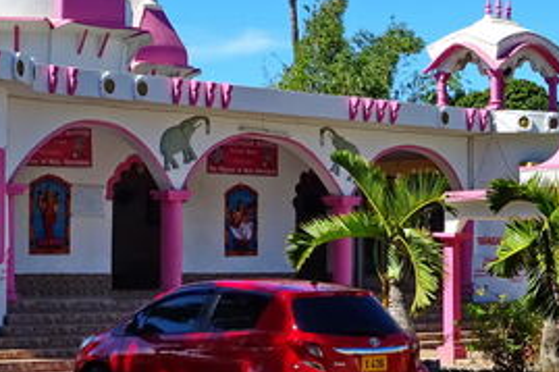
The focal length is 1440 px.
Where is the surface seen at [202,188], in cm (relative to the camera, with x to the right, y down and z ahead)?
(-144, 4, 2696)

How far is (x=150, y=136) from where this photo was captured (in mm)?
24030

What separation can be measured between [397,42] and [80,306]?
2388cm

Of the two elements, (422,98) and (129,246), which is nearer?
(129,246)

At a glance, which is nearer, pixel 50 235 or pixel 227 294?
pixel 227 294

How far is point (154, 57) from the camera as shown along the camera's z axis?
1278 inches

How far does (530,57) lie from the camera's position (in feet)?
96.9

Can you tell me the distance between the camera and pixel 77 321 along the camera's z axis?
2177cm

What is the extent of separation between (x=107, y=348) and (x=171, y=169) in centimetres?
1110

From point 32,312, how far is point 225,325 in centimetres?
990

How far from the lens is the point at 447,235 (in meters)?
20.7

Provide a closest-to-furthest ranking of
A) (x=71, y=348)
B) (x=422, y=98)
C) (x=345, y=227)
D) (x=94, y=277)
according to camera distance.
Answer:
(x=345, y=227) → (x=71, y=348) → (x=94, y=277) → (x=422, y=98)

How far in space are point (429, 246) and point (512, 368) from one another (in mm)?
1857

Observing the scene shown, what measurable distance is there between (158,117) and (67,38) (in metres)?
2.56

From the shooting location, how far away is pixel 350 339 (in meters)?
11.8

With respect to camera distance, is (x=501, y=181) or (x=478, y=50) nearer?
(x=501, y=181)

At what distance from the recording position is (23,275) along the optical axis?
23754 mm

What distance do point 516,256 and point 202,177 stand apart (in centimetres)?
1042

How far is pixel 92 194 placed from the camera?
24.8 meters

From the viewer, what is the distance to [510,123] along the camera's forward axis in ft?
95.0

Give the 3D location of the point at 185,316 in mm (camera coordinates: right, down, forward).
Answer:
(-831, 1162, 12783)

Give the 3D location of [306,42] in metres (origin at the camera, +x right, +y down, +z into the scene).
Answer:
(0.85, -4.51, 45.27)

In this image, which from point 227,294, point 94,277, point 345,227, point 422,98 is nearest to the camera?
point 227,294
